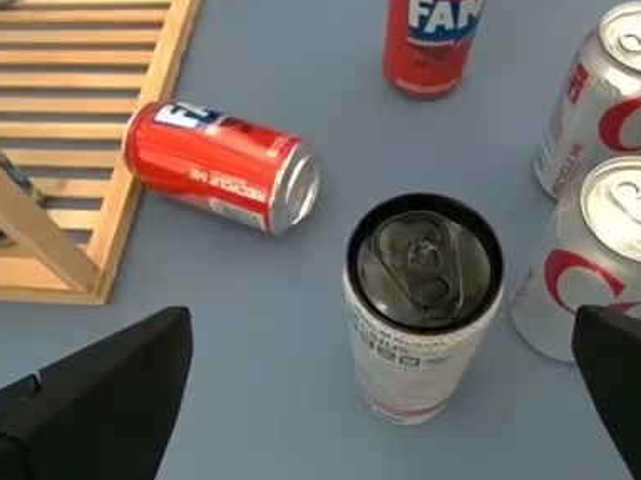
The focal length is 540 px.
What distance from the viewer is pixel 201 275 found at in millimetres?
369

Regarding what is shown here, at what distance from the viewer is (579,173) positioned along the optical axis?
34.0 centimetres

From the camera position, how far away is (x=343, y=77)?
1.484 ft

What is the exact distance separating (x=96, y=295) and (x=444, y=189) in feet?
0.81

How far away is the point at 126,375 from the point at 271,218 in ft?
0.86

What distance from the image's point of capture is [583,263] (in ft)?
0.78

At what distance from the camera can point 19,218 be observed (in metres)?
0.27

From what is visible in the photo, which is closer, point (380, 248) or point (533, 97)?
point (380, 248)

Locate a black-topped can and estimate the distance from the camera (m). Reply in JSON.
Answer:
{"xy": [420, 313], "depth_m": 0.186}

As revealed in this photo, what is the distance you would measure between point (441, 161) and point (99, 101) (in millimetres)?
280

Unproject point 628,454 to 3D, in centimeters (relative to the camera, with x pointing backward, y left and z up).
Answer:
(-8.9, -5.2, -3.6)

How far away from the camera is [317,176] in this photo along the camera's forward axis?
0.37 metres

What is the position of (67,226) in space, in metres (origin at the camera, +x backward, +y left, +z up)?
(-0.380, 0.176, 0.009)

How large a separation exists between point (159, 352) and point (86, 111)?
1.325 ft

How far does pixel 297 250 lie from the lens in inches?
14.73

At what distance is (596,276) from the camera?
0.775 feet

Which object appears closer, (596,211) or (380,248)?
(380,248)

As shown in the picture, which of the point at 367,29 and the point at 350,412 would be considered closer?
the point at 350,412
